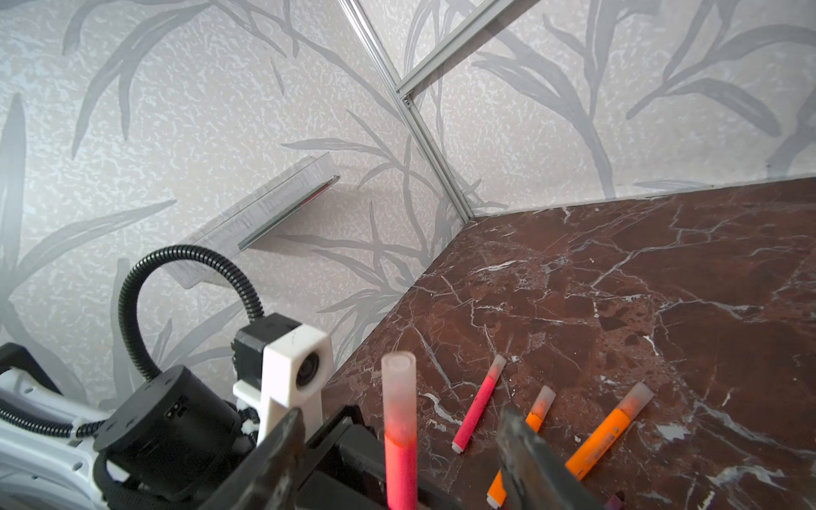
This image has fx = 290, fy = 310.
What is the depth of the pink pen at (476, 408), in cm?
36.5
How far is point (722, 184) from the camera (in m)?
0.448
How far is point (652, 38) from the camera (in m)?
0.408
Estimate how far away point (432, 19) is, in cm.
60.6
